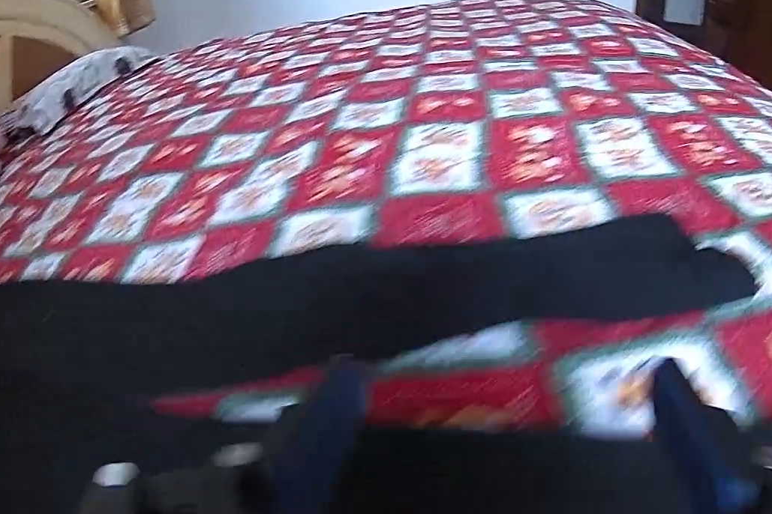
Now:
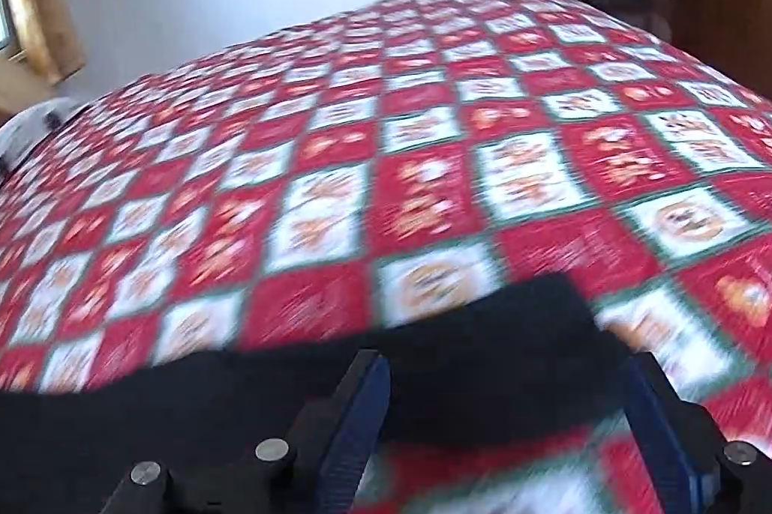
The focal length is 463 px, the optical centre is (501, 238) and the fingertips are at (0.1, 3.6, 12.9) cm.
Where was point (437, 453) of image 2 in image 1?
[583, 325]
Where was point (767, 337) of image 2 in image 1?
out of view
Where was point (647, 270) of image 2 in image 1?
[731, 221]
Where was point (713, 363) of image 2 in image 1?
out of view
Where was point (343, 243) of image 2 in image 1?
[467, 179]
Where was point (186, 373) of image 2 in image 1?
[314, 263]
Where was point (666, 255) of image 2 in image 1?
[744, 213]
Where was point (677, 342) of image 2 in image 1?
[759, 268]
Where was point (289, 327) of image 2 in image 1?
[425, 233]
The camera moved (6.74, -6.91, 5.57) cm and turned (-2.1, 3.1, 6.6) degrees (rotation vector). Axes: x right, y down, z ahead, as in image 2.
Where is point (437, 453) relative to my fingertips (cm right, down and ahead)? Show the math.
Match in image 1: (583, 325)
Lens distortion: too large to triangulate
Depth ≈ 20.6 cm
Right of the camera ≈ -3.1 cm
Down from the camera ≈ 10.5 cm
Offset = (right, down, depth) − fingertips = (-3.1, 10.5, 20.6) − (0.1, 3.6, 12.9) = (-3.2, 6.9, 7.7) cm
Would the fingertips close on that exact spot? no
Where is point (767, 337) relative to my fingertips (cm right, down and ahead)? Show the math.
Match in image 1: out of view, so can't triangulate
Depth ≈ 22.3 cm
Right of the camera ≈ 14.8 cm
Down from the camera ≈ 5.6 cm
Offset = (right, down, depth) − fingertips = (14.8, 5.6, 22.3) − (0.1, 3.6, 12.9) = (14.7, 2.0, 9.4) cm
Would the fingertips close on that exact spot? no
